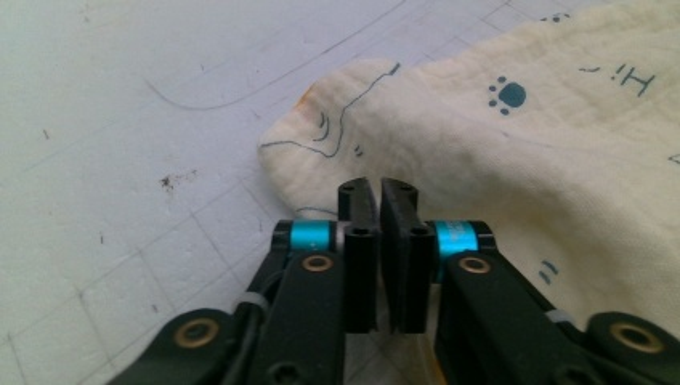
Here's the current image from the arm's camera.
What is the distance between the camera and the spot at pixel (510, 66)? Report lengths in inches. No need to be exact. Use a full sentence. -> In camera coordinates, the spot at pixel (510, 66) has a depth of 6 in.
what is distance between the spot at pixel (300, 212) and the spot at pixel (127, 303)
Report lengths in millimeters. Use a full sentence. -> The spot at pixel (127, 303) lies at a distance from the spot at pixel (300, 212) of about 59 mm.
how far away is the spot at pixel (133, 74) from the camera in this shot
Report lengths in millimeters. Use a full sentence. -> Measured from the camera, the spot at pixel (133, 74) is 150 mm away.
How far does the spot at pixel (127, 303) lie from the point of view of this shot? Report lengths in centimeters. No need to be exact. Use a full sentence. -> The camera is separated from the spot at pixel (127, 303) by 10 cm.
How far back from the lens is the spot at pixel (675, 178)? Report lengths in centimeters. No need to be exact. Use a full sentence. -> The estimated depth of the spot at pixel (675, 178) from the camera is 11 cm.
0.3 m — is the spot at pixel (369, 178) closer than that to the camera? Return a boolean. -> true
